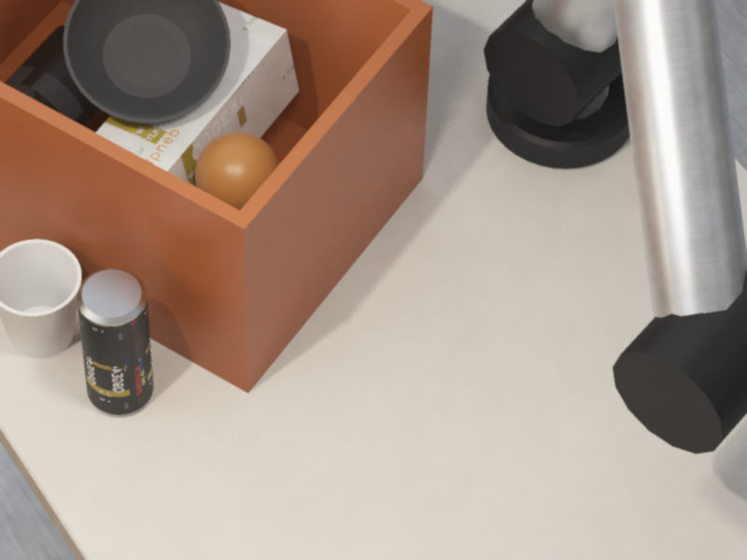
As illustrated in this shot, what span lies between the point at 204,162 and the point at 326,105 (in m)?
0.205

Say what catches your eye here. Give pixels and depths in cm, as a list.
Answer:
- cup (38,297): 228.2 cm
- ball (234,167): 217.4 cm

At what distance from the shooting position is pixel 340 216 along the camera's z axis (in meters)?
2.242

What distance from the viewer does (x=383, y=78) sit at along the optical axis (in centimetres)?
217.9

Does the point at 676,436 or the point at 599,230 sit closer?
the point at 676,436

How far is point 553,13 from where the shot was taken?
7.450 ft

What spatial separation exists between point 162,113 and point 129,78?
0.047 metres

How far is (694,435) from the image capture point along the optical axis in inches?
81.07

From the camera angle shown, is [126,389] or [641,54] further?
[126,389]

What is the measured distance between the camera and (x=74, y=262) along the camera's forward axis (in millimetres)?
2228

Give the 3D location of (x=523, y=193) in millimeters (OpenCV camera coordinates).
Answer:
(126, -73, 2373)

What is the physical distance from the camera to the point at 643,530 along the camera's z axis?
7.169ft

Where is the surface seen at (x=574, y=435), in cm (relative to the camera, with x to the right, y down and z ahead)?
(15.9, 12.3, 223.4)

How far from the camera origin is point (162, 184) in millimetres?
2093

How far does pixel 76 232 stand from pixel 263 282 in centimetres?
16.7

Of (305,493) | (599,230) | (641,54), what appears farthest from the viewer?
(599,230)

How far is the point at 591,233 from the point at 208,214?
1.321 feet

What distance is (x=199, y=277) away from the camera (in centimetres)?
216.1
